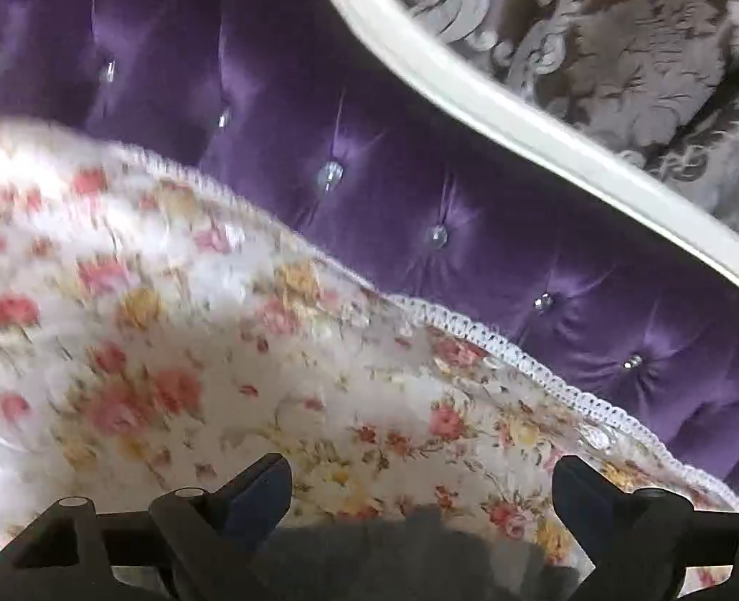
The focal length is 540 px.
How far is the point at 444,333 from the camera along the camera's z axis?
0.359 metres

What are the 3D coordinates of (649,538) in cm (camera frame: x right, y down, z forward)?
(4.5, 3.8, 7.1)

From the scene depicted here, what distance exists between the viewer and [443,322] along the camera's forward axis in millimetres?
376

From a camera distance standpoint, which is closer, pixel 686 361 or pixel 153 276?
pixel 153 276

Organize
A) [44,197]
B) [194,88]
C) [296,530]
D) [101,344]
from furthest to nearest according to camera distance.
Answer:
[194,88]
[44,197]
[101,344]
[296,530]

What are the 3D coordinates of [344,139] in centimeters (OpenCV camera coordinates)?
(-1.9, -11.3, 36.3)

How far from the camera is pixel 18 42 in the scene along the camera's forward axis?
0.294m

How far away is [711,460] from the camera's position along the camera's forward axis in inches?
16.10

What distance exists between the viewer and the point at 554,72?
389 millimetres

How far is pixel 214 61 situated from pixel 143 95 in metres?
0.056

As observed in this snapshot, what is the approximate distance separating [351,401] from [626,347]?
0.788 feet

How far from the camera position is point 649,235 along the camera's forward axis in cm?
36.7

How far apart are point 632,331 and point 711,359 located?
8.5cm

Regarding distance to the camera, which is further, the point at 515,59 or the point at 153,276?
the point at 515,59

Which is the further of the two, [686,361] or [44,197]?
[686,361]

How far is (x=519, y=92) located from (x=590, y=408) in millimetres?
255

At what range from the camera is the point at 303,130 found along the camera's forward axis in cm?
36.0

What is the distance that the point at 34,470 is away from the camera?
152mm

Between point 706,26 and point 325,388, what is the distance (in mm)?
367

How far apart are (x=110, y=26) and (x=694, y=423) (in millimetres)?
566

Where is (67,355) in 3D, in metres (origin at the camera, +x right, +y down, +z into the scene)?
(-0.128, 0.020, 0.197)

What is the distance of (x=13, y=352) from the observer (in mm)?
182

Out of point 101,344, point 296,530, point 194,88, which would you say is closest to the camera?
point 296,530
